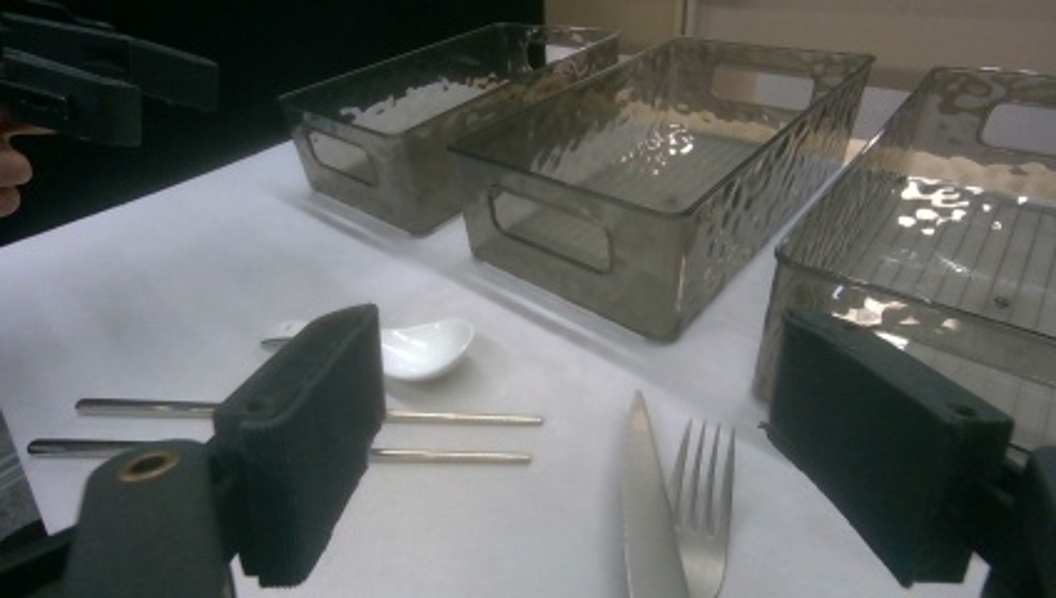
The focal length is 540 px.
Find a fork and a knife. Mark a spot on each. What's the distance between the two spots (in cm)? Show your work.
Fork: at (701, 497), depth ~ 20.9 cm
Knife: at (651, 541), depth ~ 19.0 cm
Offset in the image plane ~ 2.5 cm
Depth offset = 20.9 - 19.0 = 1.9 cm
Distance = sqrt(offset in the image plane**2 + depth offset**2) = sqrt(2.5**2 + 1.9**2) = 3.1 cm
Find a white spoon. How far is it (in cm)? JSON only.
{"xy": [424, 350], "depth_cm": 28.5}
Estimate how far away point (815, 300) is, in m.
0.196
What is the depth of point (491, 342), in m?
0.291
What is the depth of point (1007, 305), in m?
0.273
